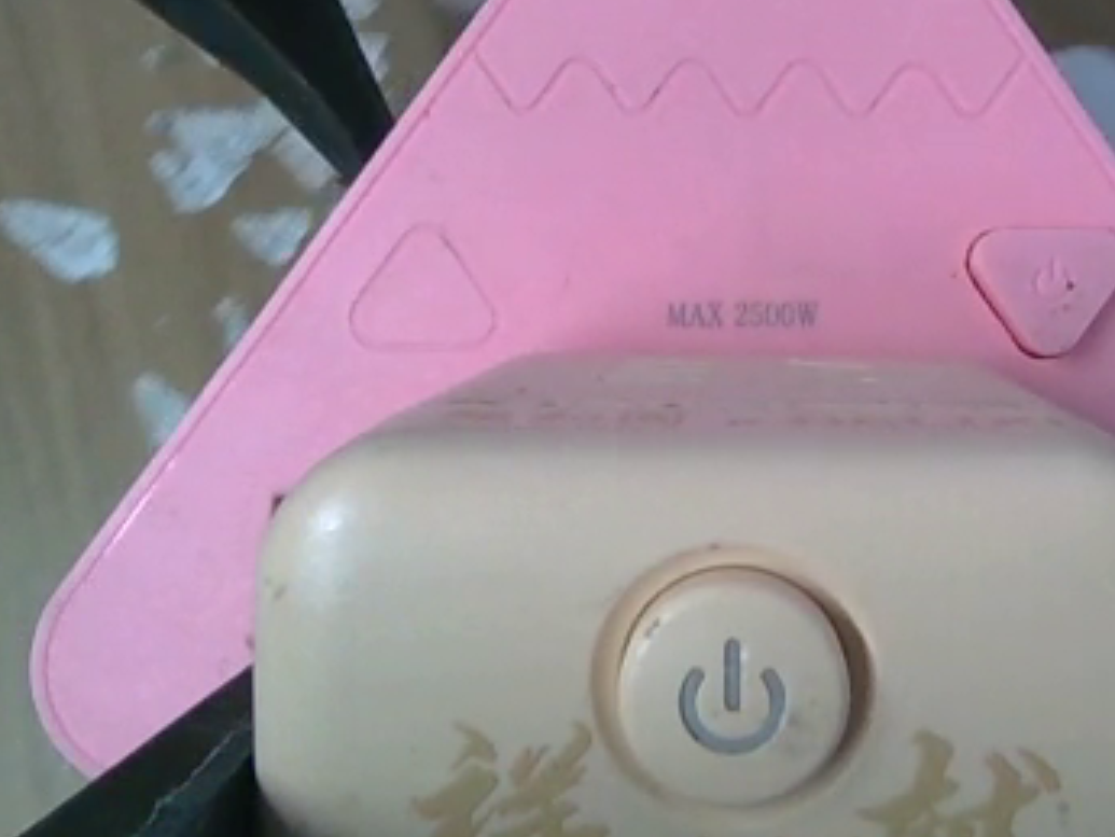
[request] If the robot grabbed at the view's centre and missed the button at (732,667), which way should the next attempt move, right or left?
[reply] Right.
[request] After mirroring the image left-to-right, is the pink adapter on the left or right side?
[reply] Left.
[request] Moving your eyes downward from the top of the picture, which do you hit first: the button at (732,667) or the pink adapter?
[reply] The pink adapter.
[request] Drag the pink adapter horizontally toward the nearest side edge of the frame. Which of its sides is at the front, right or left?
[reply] Right.
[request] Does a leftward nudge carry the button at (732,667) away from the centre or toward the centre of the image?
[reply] Toward the centre.
